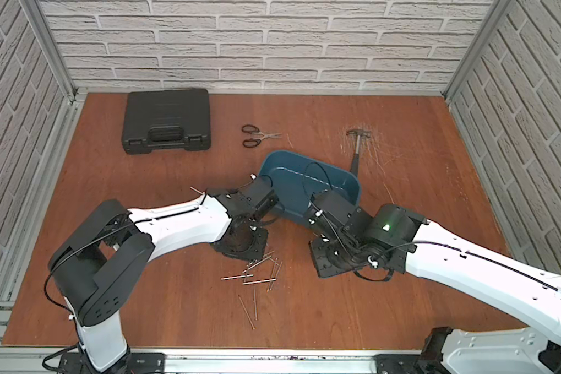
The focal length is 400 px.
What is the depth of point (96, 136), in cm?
112.6
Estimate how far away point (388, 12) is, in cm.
106.1
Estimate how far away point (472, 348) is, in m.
0.600
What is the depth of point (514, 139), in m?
0.983
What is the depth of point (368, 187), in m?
1.028
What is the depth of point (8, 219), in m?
0.957
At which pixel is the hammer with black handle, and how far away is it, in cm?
(359, 134), 112.2 cm
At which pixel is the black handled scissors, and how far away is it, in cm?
(250, 142), 111.1 cm
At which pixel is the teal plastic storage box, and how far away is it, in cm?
(297, 179), 104.1 cm
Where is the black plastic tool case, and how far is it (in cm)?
(155, 119), 110.5 cm
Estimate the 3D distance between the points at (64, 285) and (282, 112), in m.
0.822
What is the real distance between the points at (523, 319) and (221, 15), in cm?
88.8
